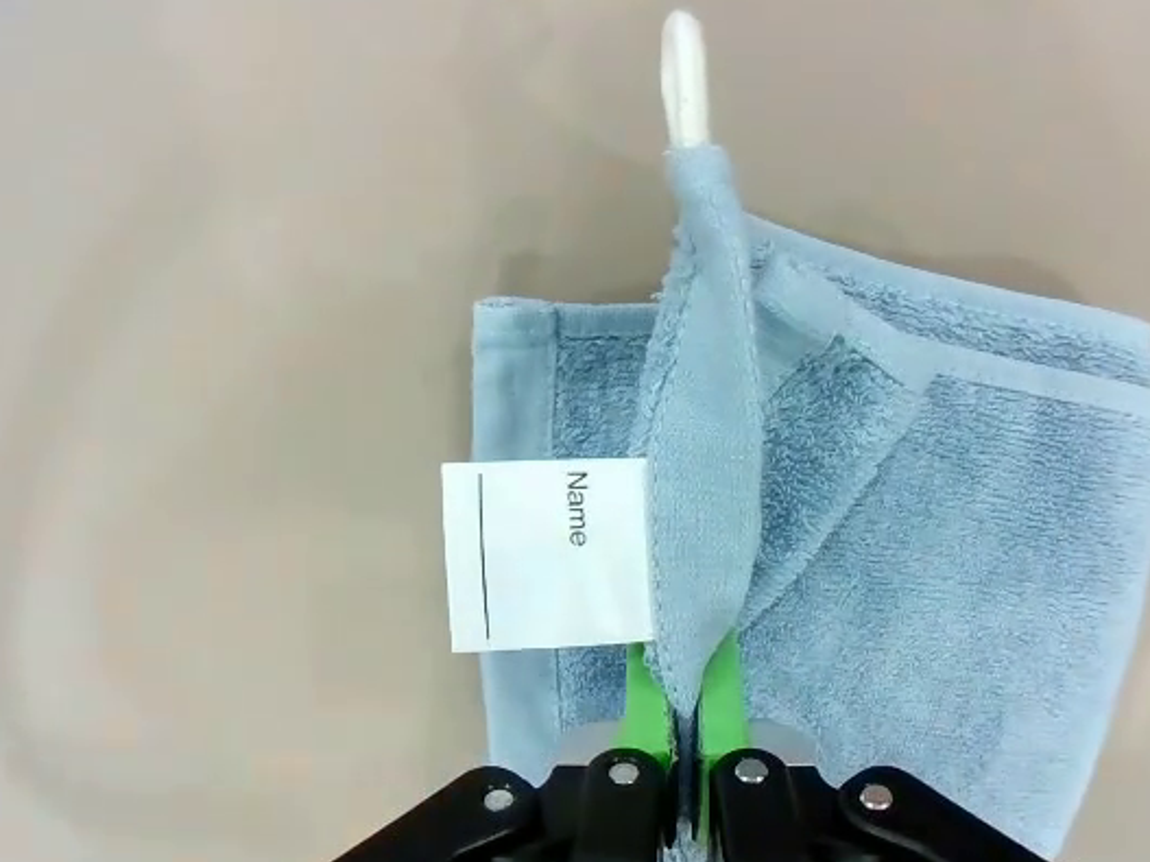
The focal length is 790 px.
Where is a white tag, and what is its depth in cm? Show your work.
Position in the image: (546, 548)
Opposite edges: (542, 461), (552, 646)
Size in the image = sqrt((552 - 542)**2 + (646 - 461)**2) = 185 px
Actual size ~ 3.1 cm
Distance from the camera = focal length * actual size / size in the image = 790 * 3.1 / 185 = 13.2 cm
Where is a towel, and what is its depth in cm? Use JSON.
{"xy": [911, 465], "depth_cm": 17.4}
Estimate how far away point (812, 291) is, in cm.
16.7
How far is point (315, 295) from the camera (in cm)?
17.6
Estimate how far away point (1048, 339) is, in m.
0.169
